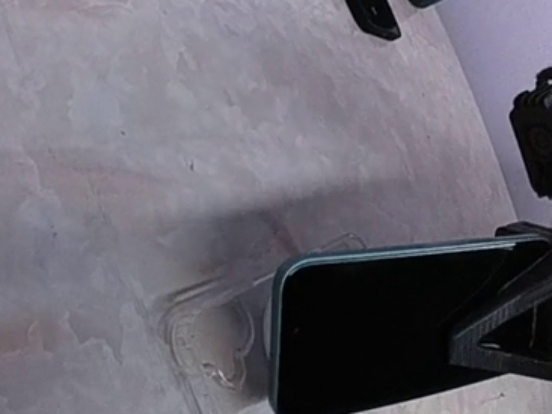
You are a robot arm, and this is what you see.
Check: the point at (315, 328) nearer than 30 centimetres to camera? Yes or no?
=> Yes.
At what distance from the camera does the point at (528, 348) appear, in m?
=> Approximately 0.232 metres.
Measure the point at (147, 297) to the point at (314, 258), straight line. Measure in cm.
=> roughly 6.5 centimetres
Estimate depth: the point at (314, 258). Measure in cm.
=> About 19.4 centimetres from the camera.
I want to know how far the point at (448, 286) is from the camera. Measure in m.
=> It's about 0.217 metres away.
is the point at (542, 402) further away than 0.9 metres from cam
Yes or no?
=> No.
